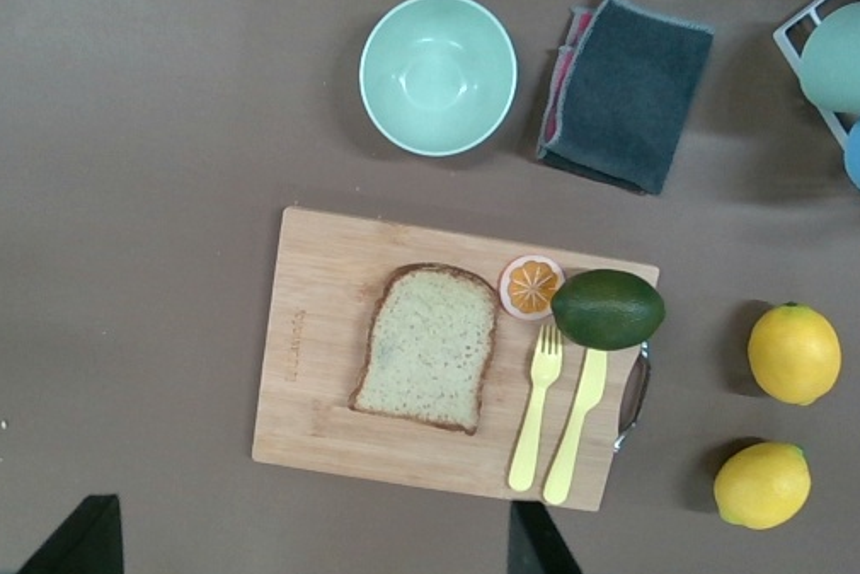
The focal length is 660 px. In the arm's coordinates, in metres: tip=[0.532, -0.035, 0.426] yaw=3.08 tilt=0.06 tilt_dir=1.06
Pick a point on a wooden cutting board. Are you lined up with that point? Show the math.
Wooden cutting board: at (336, 259)
Where the gripper would land: (361, 262)
Gap right in the picture: about -0.022 m
Gap up in the picture: about 0.003 m
Picture right, in the arm's axes = (cos(yaw), sin(yaw)) = (cos(3.08), sin(3.08)) = (-0.998, 0.062)
Picture up, in the arm's axes = (-sin(yaw), cos(yaw)) = (-0.062, -0.998)
Move = gap right * picture right + gap up * picture up = -0.022 * (-0.998, 0.062) + 0.003 * (-0.062, -0.998) = (0.022, -0.004) m
Goal = tip + move = (0.532, -0.035) + (0.022, -0.004) = (0.554, -0.039) m
Distance to move = sqrt(0.022^2 + (-0.004)^2) = 0.022 m
Lined up (within 0.02 m)? 0.022 >= 0.02, so no
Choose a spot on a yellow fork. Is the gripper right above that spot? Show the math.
Yellow fork: at (549, 348)
Where the gripper would land: (361, 262)
Gap right in the picture: about 0.162 m
Gap up in the picture: about -0.075 m
Picture right, in the arm's axes = (cos(yaw), sin(yaw)) = (cos(3.08), sin(3.08)) = (-0.998, 0.062)
Picture up, in the arm's axes = (-sin(yaw), cos(yaw)) = (-0.062, -0.998)
Move = gap right * picture right + gap up * picture up = 0.162 * (-0.998, 0.062) + (-0.075) * (-0.062, -0.998) = (-0.157, 0.085) m
Goal = tip + move = (0.532, -0.035) + (-0.157, 0.085) = (0.375, 0.050) m
Distance to move = sqrt((-0.157)^2 + 0.085^2) = 0.179 m
Lined up (within 0.02 m)? 0.179 >= 0.02, so no
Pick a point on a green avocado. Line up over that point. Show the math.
Green avocado: at (608, 310)
Where the gripper would land: (361, 262)
Gap right in the picture: about 0.193 m
Gap up in the picture: about -0.030 m
Picture right, in the arm's axes = (cos(yaw), sin(yaw)) = (cos(3.08), sin(3.08)) = (-0.998, 0.062)
Picture up, in the arm's axes = (-sin(yaw), cos(yaw)) = (-0.062, -0.998)
Move = gap right * picture right + gap up * picture up = 0.193 * (-0.998, 0.062) + (-0.030) * (-0.062, -0.998) = (-0.191, 0.042) m
Goal = tip + move = (0.532, -0.035) + (-0.191, 0.042) = (0.341, 0.007) m
Distance to move = sqrt((-0.191)^2 + 0.042^2) = 0.196 m
Lined up already (within 0.02 m)? 0.196 >= 0.02, so no
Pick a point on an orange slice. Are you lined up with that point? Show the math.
Orange slice: at (533, 280)
Where the gripper would land: (361, 262)
Gap right in the picture: about 0.147 m
Gap up in the picture: about -0.016 m
Picture right, in the arm's axes = (cos(yaw), sin(yaw)) = (cos(3.08), sin(3.08)) = (-0.998, 0.062)
Picture up, in the arm's axes = (-sin(yaw), cos(yaw)) = (-0.062, -0.998)
Move = gap right * picture right + gap up * picture up = 0.147 * (-0.998, 0.062) + (-0.016) * (-0.062, -0.998) = (-0.146, 0.025) m
Goal = tip + move = (0.532, -0.035) + (-0.146, 0.025) = (0.386, -0.010) m
Distance to move = sqrt((-0.146)^2 + 0.025^2) = 0.148 m
Lined up (within 0.02 m)? 0.148 >= 0.02, so no
